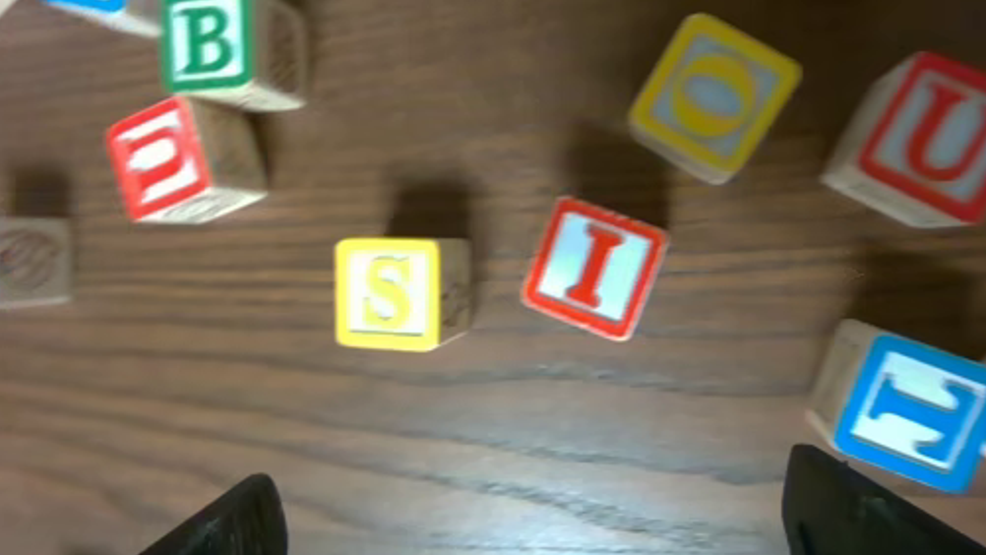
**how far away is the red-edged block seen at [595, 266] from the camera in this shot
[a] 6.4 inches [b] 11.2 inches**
a

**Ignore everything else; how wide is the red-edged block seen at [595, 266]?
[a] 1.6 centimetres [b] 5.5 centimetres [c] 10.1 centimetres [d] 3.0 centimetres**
d

